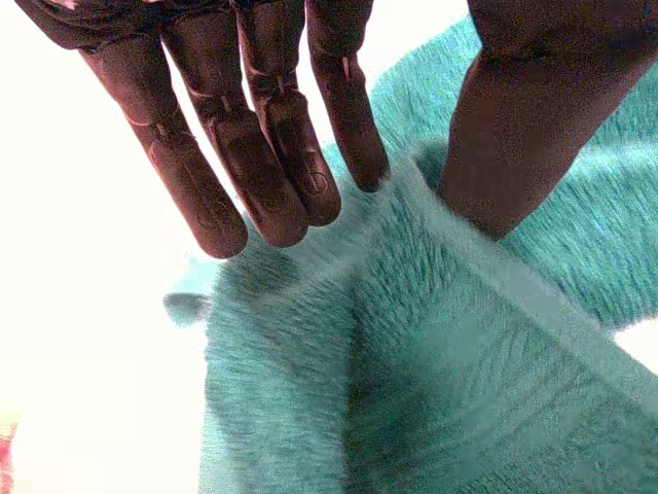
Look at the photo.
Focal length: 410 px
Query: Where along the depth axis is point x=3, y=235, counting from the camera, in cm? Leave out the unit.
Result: 49.4
